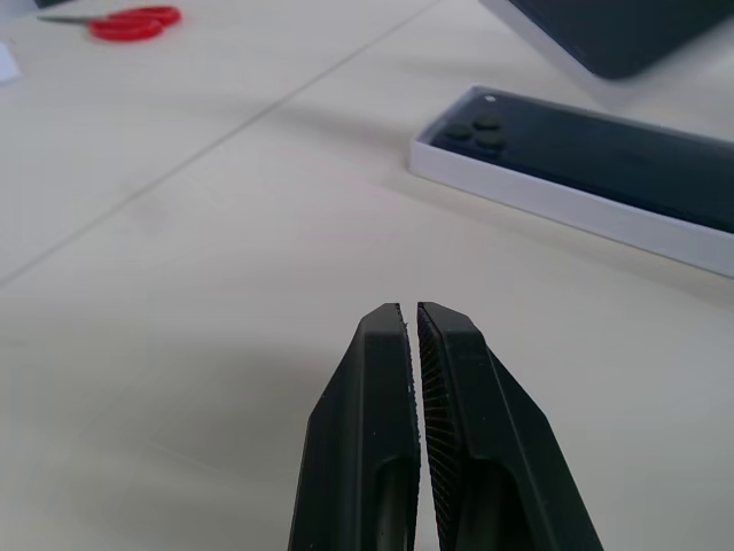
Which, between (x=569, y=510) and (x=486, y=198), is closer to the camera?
(x=569, y=510)

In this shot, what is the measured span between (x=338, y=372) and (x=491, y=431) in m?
0.026

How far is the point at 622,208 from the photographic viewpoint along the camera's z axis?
205mm

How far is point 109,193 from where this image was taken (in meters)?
0.255

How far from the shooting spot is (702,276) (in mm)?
203

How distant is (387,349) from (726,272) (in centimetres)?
20.2

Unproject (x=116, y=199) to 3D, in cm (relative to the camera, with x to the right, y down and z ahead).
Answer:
(-14.0, -4.4, 25.1)

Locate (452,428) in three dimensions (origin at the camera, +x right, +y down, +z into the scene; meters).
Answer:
(0.012, 0.021, 0.063)

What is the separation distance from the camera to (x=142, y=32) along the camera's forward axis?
16.71 inches

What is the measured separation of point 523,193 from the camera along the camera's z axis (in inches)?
8.98

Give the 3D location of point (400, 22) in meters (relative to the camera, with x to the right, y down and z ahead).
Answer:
(0.033, -0.252, 0.442)

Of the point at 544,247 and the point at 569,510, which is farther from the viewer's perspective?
the point at 544,247

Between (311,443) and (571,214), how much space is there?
0.199 m

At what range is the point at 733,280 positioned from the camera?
0.658 ft

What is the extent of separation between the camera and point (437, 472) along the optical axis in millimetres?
72

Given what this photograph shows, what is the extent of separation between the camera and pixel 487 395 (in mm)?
66

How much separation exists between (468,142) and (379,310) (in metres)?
0.179

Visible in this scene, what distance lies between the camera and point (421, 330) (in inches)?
3.59

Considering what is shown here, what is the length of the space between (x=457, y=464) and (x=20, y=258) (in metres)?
0.243

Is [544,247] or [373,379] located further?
[544,247]

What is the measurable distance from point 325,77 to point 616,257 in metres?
0.258
